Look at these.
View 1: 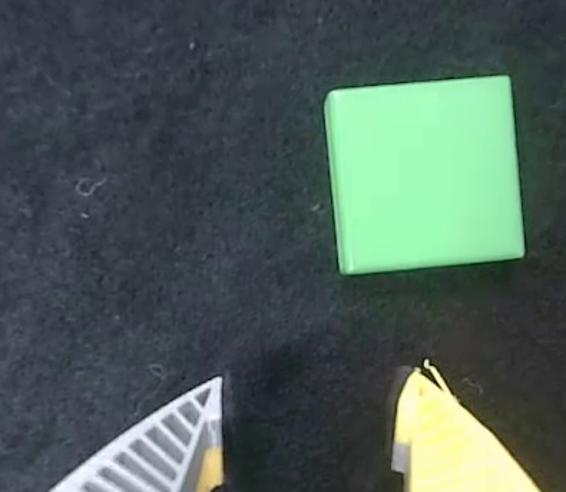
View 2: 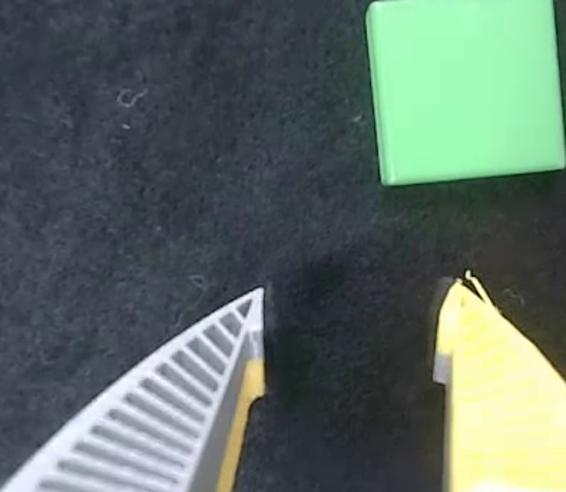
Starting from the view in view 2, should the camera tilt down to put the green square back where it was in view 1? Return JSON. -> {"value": "no"}
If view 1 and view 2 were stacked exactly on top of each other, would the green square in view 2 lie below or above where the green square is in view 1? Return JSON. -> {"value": "above"}
